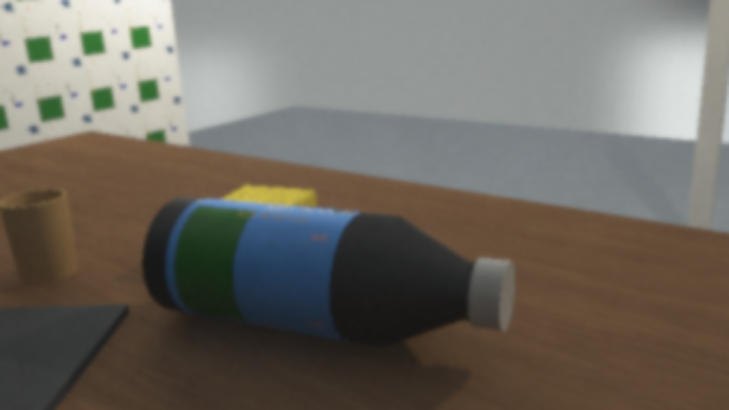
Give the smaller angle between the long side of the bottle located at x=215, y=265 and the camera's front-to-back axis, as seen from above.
66 deg
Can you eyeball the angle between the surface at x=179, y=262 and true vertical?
17 deg
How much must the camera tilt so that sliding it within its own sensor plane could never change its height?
72 deg
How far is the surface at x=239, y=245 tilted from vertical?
40 deg
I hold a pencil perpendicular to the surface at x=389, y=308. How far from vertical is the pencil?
89 deg
